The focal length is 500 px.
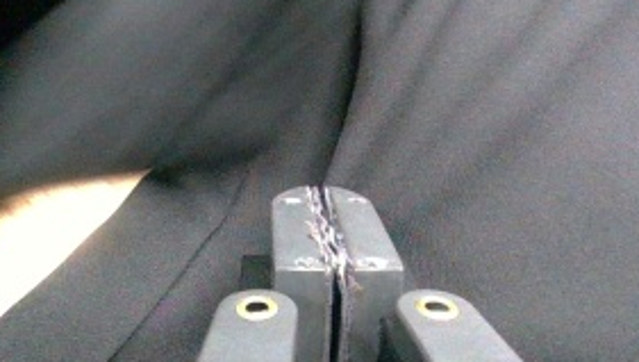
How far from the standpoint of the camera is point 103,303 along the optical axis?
140 mm

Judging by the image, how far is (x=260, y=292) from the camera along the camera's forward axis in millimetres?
73

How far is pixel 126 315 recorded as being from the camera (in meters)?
0.140

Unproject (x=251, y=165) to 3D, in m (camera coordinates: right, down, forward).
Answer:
(-0.024, -0.005, 0.172)

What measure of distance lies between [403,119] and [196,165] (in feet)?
0.233

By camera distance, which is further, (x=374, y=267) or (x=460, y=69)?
(x=460, y=69)

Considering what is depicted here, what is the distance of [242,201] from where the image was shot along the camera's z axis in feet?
0.538

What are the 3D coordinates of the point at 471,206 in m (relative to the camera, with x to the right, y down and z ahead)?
(0.047, 0.008, 0.159)

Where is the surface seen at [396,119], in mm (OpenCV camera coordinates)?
(25, -20, 166)

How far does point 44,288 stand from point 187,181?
0.055 meters

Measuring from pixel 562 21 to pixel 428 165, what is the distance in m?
0.071

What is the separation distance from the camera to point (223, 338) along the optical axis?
0.208 feet

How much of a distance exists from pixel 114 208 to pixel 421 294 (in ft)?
0.376

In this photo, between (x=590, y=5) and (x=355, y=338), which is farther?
(x=590, y=5)

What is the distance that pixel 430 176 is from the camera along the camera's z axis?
0.162 meters

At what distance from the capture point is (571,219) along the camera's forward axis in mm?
157

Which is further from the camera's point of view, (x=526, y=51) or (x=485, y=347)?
(x=526, y=51)

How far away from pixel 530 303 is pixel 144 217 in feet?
0.395

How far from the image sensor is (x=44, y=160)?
15.3 cm

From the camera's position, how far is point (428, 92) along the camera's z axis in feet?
0.555

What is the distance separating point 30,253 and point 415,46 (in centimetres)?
14.2
